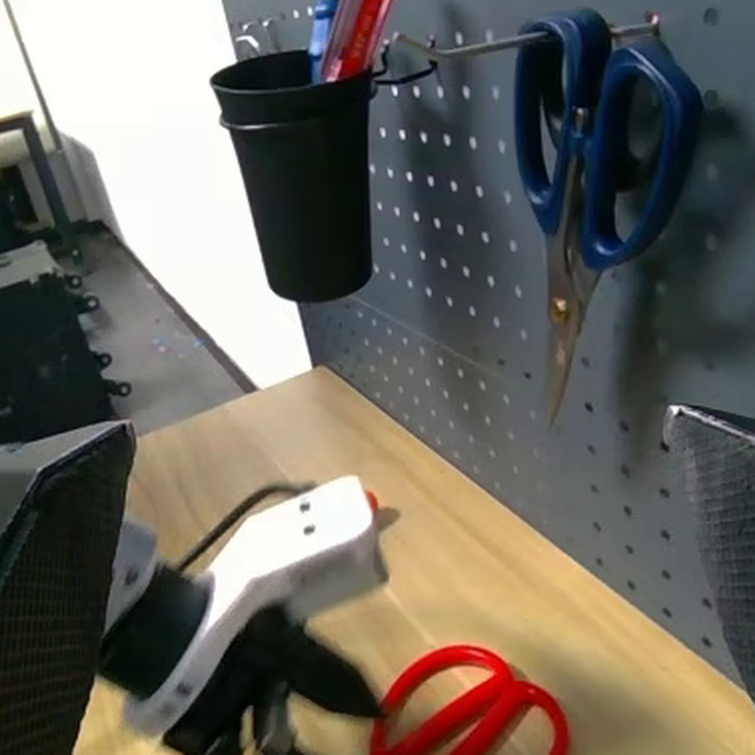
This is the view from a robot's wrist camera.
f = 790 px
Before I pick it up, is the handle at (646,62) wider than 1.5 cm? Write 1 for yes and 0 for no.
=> 1
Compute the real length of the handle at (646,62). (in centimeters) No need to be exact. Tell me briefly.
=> About 7 cm.
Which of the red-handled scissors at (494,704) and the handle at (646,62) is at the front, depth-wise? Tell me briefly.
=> The handle is nearer the lens.
